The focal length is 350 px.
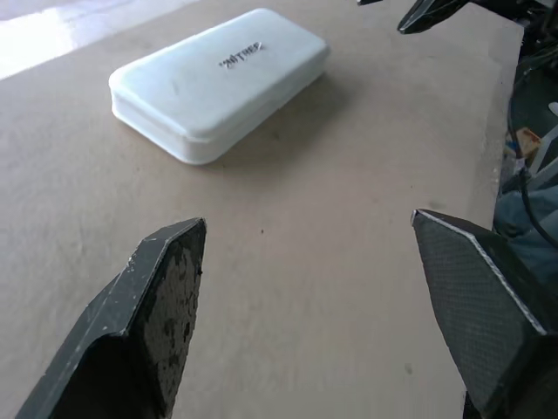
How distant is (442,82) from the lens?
1.256ft

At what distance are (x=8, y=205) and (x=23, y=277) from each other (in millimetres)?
47

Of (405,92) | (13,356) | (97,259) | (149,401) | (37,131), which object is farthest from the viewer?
(405,92)

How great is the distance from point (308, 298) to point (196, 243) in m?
0.106

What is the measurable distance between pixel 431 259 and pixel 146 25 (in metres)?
0.322

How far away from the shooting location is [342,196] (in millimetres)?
239

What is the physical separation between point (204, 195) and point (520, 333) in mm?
178

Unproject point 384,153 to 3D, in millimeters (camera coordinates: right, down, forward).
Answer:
(86, -47, 281)

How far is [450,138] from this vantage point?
1.044ft

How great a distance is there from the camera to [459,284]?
0.250 feet

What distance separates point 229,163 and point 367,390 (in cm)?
15.6

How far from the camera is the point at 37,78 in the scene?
240 millimetres

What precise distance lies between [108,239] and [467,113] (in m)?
0.353

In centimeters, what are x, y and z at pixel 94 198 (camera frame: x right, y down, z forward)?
(-10.4, -0.6, 19.1)

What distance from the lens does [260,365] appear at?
0.157 meters

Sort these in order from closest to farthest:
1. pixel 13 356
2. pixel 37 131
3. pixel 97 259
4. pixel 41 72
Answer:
pixel 13 356 < pixel 97 259 < pixel 37 131 < pixel 41 72

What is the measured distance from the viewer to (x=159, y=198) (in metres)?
0.201

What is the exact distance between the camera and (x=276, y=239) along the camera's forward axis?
204mm

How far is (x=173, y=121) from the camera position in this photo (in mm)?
211

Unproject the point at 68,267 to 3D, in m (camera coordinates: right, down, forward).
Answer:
(-0.101, 0.027, 0.162)

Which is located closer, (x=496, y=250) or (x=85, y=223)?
(x=496, y=250)

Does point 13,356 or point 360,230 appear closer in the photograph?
point 13,356

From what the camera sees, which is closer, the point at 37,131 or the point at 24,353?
the point at 24,353
